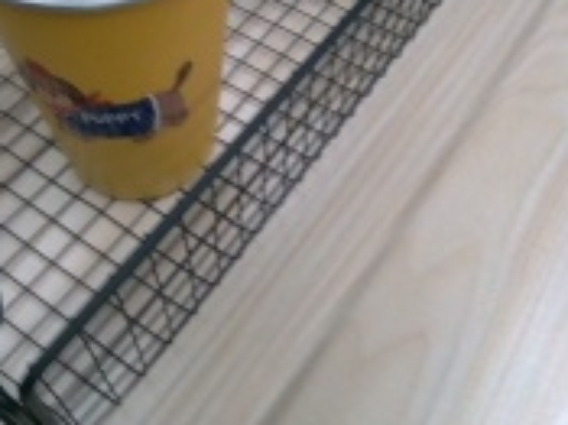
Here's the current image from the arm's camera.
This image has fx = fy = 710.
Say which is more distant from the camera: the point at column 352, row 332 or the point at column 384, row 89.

The point at column 384, row 89 lies farther out.

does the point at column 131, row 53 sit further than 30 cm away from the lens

no

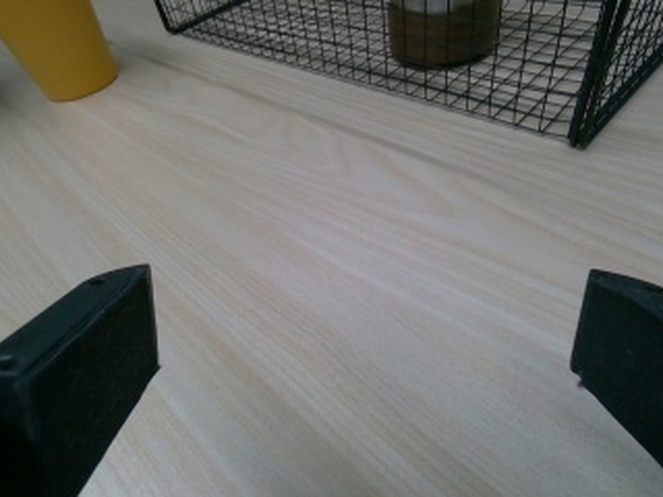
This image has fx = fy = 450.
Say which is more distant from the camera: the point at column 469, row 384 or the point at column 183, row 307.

The point at column 183, row 307 lies farther out.

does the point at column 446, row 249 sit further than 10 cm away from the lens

yes

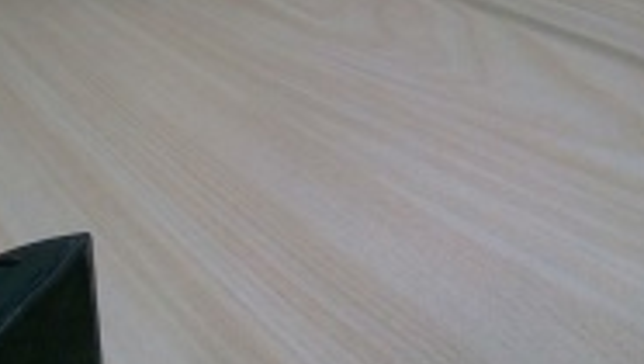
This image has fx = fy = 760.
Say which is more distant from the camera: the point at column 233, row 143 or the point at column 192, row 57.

The point at column 192, row 57 lies farther out.

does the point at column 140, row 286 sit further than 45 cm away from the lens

no

